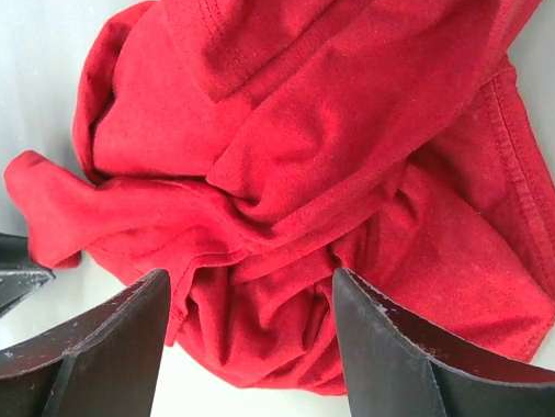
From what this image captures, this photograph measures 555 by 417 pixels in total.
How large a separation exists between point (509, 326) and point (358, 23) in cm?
14.5

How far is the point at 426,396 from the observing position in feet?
0.23

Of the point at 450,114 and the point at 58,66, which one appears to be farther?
the point at 58,66

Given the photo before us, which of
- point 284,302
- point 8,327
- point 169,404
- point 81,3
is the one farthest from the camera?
point 8,327

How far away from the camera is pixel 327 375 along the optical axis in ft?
0.76

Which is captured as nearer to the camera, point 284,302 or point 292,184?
point 292,184

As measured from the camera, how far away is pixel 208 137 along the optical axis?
219 mm

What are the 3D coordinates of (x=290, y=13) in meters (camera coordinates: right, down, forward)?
(0.005, -0.082, 0.183)

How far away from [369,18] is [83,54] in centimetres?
22.3

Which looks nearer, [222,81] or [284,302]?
[222,81]

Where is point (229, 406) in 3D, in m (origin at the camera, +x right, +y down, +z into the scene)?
(-0.034, 0.142, 0.303)

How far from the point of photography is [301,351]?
223 millimetres

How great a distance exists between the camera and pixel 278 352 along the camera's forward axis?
0.22m

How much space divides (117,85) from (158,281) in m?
0.16

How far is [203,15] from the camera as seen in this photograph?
17.2 cm

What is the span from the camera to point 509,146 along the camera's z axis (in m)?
0.19

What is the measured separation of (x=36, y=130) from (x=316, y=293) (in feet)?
0.90

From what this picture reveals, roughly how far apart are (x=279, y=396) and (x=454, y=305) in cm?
14.4

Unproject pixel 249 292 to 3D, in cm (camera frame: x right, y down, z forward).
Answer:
(-1.6, 4.8, 24.3)

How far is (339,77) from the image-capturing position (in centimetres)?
18.7

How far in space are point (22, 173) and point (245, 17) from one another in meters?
0.20

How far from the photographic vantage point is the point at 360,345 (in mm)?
112

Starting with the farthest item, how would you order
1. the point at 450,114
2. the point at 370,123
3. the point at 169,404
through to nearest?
the point at 169,404, the point at 370,123, the point at 450,114
